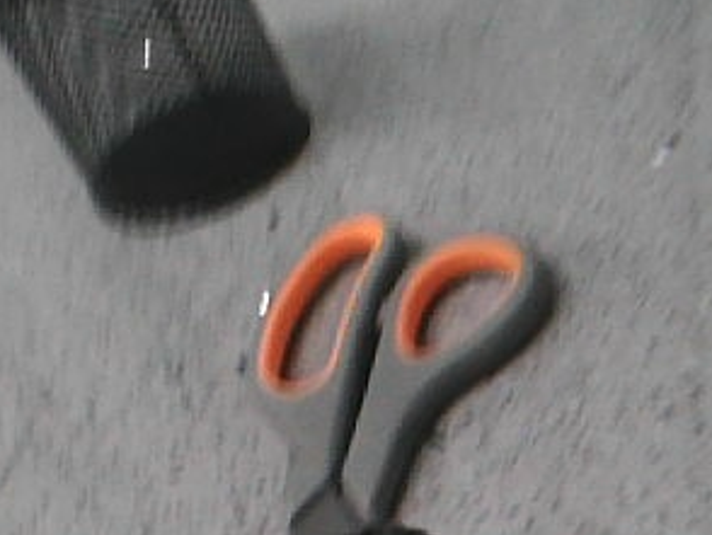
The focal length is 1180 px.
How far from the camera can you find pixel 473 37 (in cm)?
42.4

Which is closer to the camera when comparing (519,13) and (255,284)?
(255,284)

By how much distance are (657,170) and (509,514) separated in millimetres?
120

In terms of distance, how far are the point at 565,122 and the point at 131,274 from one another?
5.68 inches

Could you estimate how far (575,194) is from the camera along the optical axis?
0.34 meters

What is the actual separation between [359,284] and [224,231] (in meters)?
0.08

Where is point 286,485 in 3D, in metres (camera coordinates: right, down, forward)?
(-0.016, 0.051, 0.277)

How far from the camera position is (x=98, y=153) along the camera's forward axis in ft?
1.27

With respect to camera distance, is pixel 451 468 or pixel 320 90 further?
pixel 320 90

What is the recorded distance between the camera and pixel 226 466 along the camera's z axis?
0.981 feet

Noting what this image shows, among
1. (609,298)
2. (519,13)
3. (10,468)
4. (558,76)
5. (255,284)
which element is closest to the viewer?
(609,298)

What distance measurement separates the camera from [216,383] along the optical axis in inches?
12.79

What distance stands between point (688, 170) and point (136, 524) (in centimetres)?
17.5

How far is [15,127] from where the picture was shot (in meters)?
0.49

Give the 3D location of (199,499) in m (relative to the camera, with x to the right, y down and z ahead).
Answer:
(-0.039, 0.058, 0.293)

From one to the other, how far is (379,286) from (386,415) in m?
0.05

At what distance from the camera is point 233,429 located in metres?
0.31

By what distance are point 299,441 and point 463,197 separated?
103 mm

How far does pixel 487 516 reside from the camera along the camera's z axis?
260 mm

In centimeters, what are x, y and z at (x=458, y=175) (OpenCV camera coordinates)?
(3.1, -2.8, 36.1)

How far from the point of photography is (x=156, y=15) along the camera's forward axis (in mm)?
359

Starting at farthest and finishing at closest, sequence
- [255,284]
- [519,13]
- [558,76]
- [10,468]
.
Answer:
[519,13] → [558,76] → [255,284] → [10,468]

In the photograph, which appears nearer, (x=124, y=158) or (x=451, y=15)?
(x=124, y=158)
